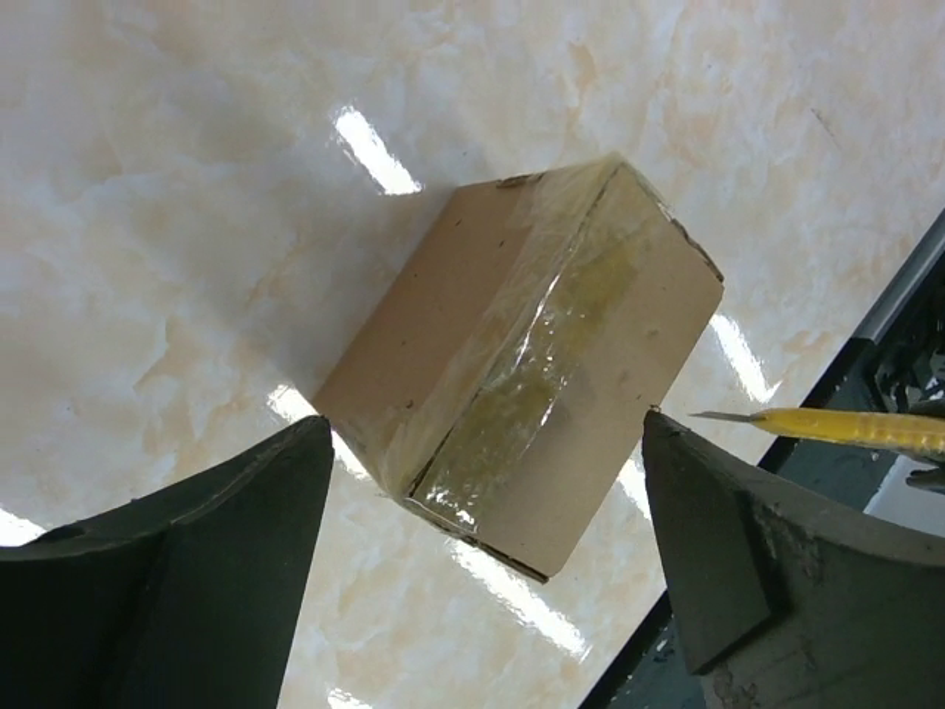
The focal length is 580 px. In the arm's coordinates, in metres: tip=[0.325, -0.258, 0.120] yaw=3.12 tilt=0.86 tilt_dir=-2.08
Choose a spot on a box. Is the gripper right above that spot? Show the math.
Box: at (547, 313)
Spot straight below the gripper: (482, 429)
Error right in the picture ~ 0.019 m
Error up in the picture ~ 0.028 m
Picture right, in the arm's axes = (cos(yaw), sin(yaw)) = (cos(3.12), sin(3.12)) = (-1.000, 0.022)
Picture up, in the arm's axes = (-sin(yaw), cos(yaw)) = (-0.022, -1.000)
Move = error right * picture right + error up * picture up = 0.019 * (-1.000, 0.022) + 0.028 * (-0.022, -1.000) = (-0.020, -0.028) m
Target = tip + move = (0.325, -0.258) + (-0.020, -0.028) = (0.305, -0.286) m
Distance to move = sqrt((-0.020)**2 + (-0.028)**2) = 0.034 m
Lined up (within 0.02 m)? 0.034 >= 0.02, so no
